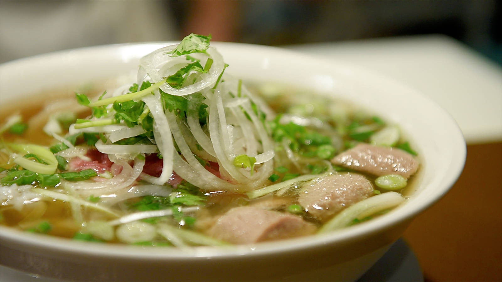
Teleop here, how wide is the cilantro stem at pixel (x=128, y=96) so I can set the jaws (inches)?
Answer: 0.1 in
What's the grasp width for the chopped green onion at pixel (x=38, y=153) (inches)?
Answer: 0.4 in
